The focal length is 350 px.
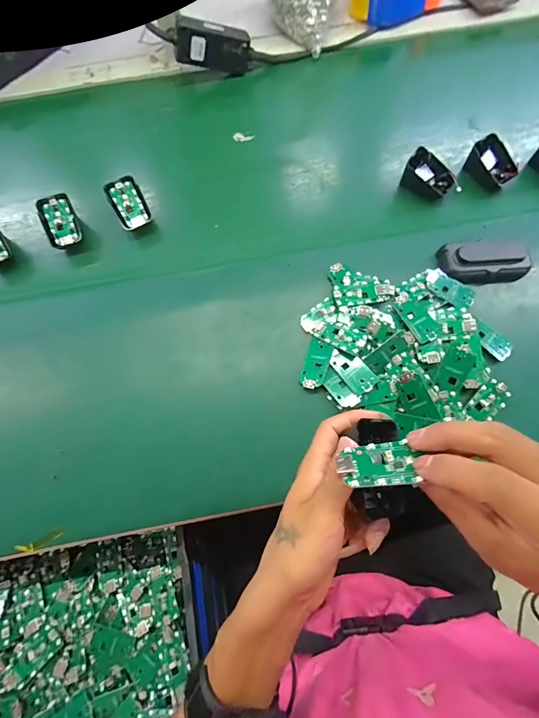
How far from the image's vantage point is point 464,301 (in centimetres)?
43.7

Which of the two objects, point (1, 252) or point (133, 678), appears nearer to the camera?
point (133, 678)

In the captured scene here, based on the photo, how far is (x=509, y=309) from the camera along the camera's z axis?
0.454 metres

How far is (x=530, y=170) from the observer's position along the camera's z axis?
519mm

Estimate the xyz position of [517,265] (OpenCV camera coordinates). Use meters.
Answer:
(0.308, -0.117, 0.435)

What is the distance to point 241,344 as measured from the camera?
0.427 meters

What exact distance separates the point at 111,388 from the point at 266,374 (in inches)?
8.31

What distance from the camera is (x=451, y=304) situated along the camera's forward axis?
1.419 ft

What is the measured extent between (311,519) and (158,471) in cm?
28.9

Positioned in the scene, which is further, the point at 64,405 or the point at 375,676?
the point at 64,405

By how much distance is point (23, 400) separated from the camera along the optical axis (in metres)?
0.413

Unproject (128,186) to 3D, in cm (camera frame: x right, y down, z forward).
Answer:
(-19.3, -23.7, 47.9)

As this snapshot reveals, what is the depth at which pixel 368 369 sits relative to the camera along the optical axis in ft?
1.309

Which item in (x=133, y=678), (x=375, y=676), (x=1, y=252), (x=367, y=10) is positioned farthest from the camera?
(x=367, y=10)

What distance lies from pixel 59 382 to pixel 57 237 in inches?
7.70

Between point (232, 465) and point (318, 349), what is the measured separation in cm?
18.9

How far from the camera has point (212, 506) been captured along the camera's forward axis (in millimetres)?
450

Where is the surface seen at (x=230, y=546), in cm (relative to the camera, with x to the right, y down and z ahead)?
(-5.3, 25.5, 47.5)

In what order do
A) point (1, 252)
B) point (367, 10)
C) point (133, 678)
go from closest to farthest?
1. point (133, 678)
2. point (1, 252)
3. point (367, 10)

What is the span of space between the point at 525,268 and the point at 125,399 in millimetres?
540

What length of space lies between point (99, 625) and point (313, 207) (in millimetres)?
883

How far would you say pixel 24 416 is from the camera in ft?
1.324
